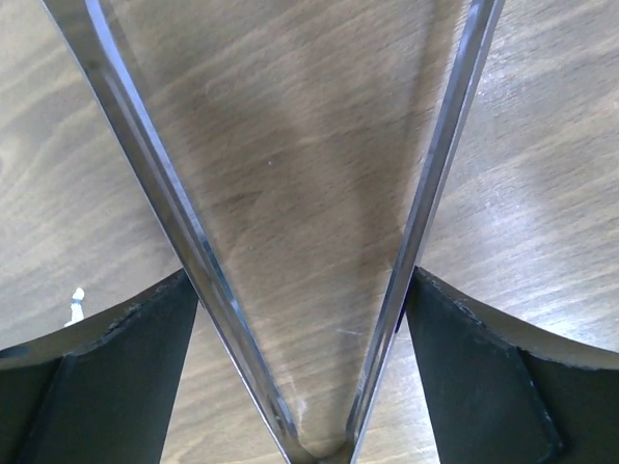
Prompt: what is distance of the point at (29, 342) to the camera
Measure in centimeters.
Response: 8.2 centimeters.

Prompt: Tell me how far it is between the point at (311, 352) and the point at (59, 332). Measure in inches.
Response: 4.1 inches.

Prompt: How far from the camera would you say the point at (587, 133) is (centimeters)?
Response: 13.1 centimeters.

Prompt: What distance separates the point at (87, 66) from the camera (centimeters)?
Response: 13.6 centimeters.

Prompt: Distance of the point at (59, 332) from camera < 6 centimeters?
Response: No.

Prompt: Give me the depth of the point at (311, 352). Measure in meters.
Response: 0.172 meters.

